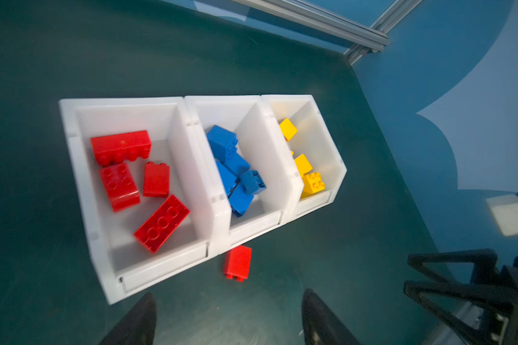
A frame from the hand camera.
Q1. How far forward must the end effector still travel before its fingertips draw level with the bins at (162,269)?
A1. 88 millimetres

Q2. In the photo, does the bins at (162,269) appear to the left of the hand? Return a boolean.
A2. true

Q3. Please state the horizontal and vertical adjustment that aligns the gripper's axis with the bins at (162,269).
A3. left by 68 millimetres / down by 88 millimetres

